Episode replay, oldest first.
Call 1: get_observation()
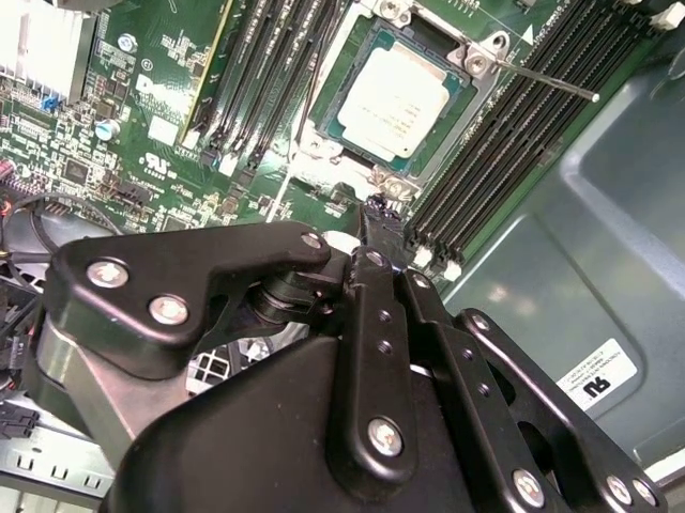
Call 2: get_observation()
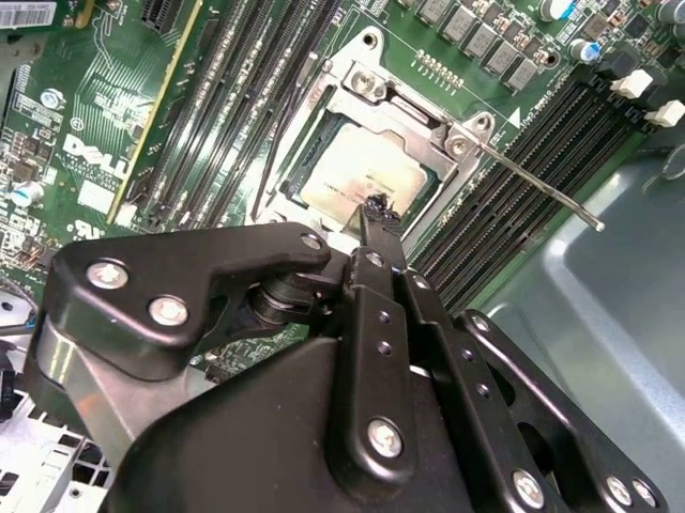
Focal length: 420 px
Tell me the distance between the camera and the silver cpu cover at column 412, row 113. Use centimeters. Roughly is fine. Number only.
17
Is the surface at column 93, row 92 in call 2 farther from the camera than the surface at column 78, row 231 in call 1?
No
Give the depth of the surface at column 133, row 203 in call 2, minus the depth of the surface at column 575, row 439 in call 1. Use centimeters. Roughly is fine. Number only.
8
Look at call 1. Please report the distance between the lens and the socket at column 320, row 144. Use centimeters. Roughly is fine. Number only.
21
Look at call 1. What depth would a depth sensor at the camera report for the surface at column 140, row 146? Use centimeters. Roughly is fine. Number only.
22
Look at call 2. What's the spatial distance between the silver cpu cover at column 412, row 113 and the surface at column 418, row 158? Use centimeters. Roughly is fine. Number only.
2
